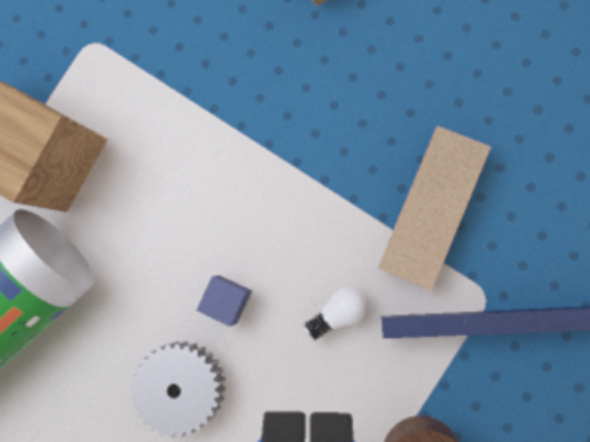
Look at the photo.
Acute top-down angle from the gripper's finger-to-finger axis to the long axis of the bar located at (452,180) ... 68 deg
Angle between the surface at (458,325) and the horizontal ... 0 deg
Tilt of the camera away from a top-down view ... 8 deg
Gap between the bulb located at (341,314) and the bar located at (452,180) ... 1.6cm
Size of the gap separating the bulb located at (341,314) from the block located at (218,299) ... 3.3cm
